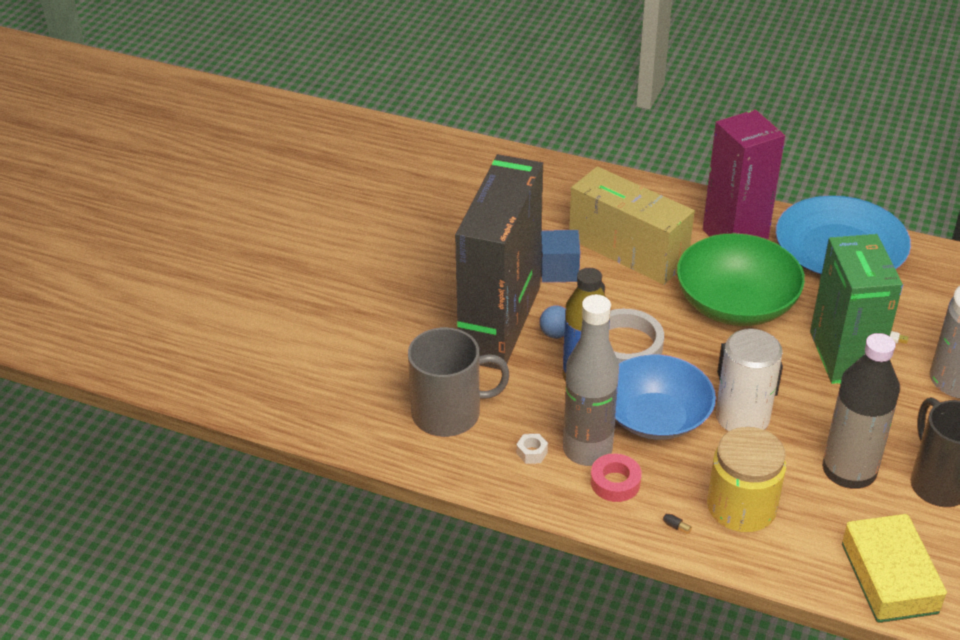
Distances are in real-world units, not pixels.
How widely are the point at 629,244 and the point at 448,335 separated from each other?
340 mm

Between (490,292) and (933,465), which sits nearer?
(933,465)

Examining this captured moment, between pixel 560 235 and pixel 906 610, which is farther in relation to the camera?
pixel 560 235

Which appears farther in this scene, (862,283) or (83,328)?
(83,328)

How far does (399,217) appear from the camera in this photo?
2.048 metres

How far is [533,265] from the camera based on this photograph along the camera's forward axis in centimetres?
185.7

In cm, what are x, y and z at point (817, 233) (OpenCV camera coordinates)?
(47.6, -12.2, 200.6)

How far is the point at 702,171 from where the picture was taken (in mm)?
3664

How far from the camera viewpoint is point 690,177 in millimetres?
3645

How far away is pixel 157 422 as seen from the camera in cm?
178.1

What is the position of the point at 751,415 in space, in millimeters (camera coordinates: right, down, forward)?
(324, 114, 1697)

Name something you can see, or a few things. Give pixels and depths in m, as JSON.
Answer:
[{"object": "bowl", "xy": [662, 396], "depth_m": 1.770}, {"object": "box", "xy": [853, 300], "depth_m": 1.695}]

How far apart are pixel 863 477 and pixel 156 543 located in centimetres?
158.2

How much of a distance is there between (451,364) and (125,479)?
1362 millimetres

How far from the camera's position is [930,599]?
1.506 metres

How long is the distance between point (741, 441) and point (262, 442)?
1.880ft

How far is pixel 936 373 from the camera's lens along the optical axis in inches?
69.61

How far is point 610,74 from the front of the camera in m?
4.007
